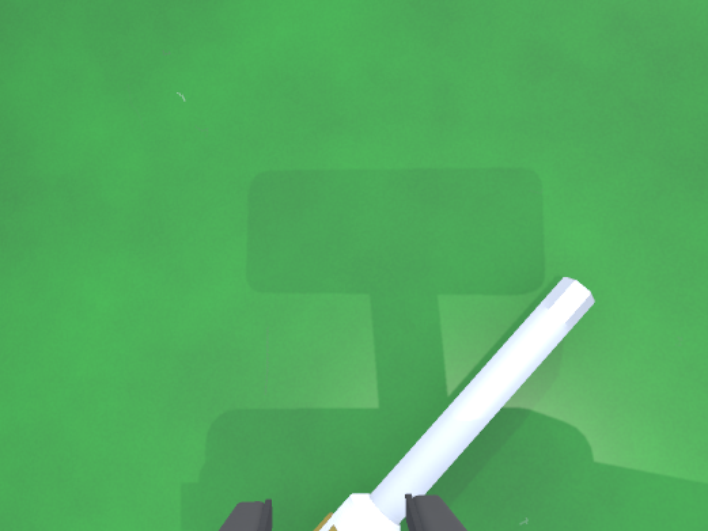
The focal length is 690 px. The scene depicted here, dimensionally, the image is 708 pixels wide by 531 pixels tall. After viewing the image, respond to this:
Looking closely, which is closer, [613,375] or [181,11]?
[613,375]

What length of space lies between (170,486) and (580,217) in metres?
0.13

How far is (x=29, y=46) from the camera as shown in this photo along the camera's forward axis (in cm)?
21.5

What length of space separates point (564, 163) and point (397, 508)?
3.94 inches

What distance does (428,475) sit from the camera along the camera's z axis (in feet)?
0.55

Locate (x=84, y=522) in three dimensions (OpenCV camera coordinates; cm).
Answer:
(-7.3, 7.0, 18.7)

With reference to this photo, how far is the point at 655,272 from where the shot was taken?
181mm

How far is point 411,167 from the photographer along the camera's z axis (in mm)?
193

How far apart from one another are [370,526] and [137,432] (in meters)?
0.07

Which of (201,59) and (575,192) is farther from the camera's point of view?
(201,59)

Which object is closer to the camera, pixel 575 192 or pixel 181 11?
pixel 575 192

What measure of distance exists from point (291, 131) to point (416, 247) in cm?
5.0

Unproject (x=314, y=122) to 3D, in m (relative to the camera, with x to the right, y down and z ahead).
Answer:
(-0.011, -0.041, 0.199)

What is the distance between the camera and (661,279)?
180 millimetres

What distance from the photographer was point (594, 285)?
18.2 centimetres

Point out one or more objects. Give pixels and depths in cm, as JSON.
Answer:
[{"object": "screwdriver", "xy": [378, 515], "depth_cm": 16.4}]

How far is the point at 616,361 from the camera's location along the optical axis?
178 mm

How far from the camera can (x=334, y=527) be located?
0.16 meters
